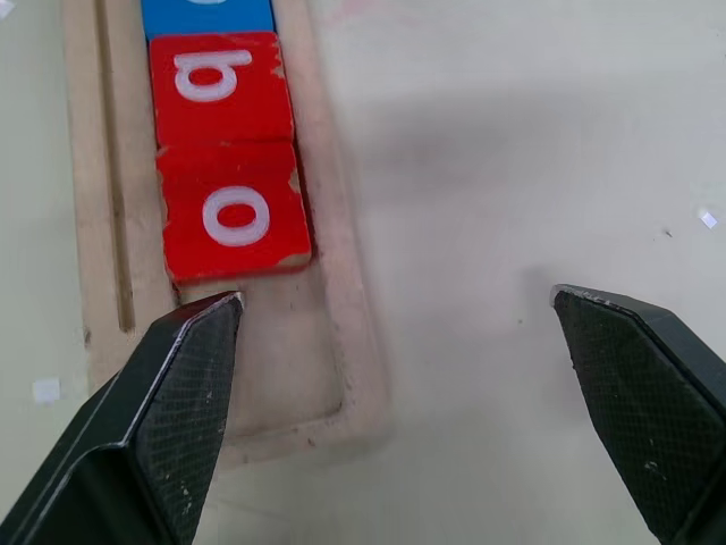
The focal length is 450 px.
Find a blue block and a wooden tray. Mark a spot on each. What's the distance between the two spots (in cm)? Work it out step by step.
Blue block: pixel (195, 19), depth ≈ 11.1 cm
Wooden tray: pixel (309, 388), depth ≈ 9.9 cm
Offset across the image ≈ 9.4 cm
Depth offset = 11.1 - 9.9 = 1.2 cm
Total distance = √(offset across the image² + depth offset²) = √(9.4² + 1.2²) = 9.5 cm
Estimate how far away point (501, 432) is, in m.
0.104
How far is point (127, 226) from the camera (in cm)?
10.1
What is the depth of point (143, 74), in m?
0.109
